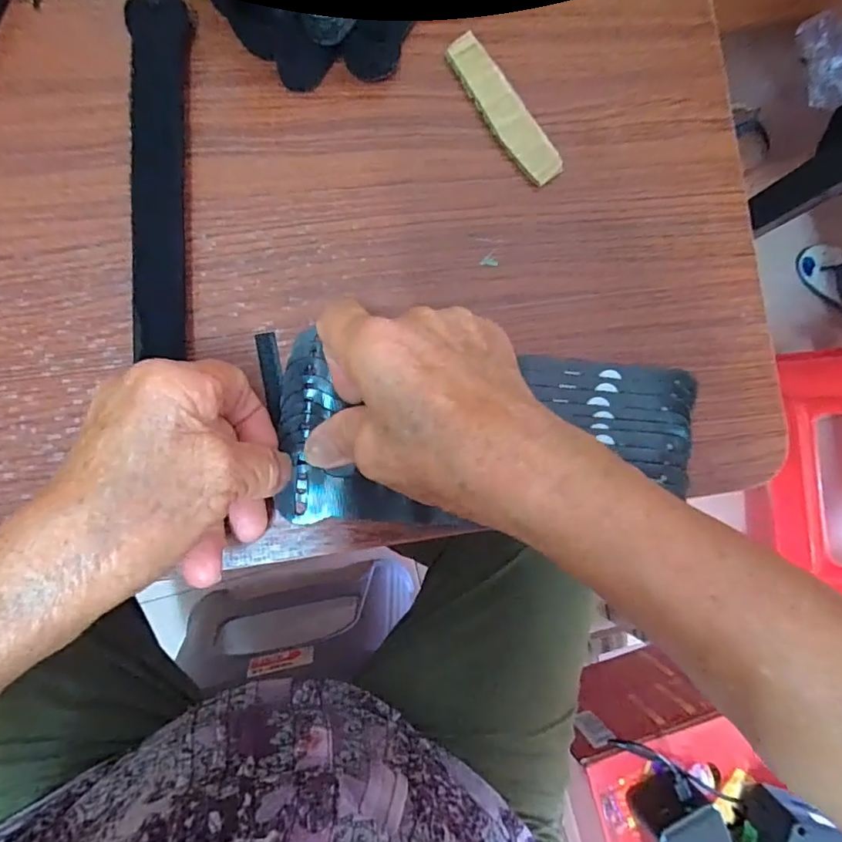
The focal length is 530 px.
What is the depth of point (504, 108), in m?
0.27
